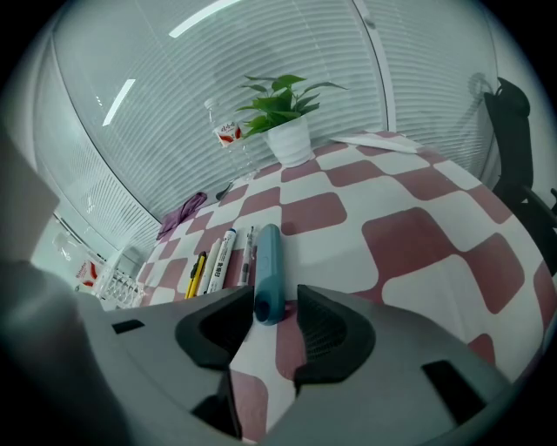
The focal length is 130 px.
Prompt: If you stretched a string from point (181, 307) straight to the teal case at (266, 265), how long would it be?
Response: 7.6 centimetres

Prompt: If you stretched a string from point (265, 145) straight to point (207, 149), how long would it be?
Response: 19.9 centimetres

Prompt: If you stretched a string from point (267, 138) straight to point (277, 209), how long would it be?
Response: 16.3 centimetres

